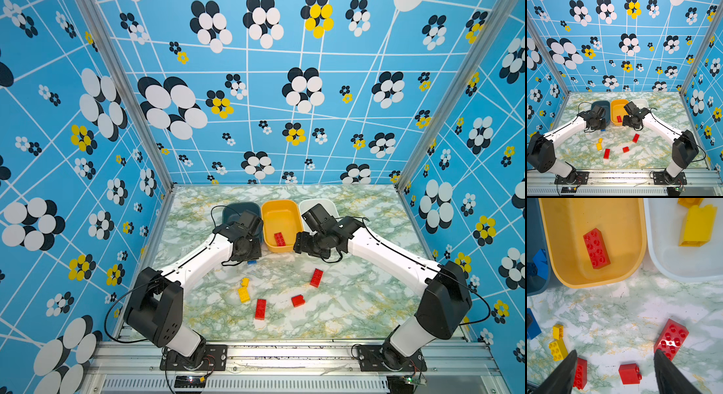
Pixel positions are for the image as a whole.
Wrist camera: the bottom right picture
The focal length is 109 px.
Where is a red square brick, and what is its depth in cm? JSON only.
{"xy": [629, 373], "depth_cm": 22.6}
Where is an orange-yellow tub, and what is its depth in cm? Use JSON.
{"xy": [593, 284], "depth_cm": 17.1}
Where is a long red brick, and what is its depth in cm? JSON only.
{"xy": [671, 339], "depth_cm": 18.6}
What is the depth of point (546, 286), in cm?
20.3
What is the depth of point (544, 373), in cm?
33.7
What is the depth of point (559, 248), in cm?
20.6
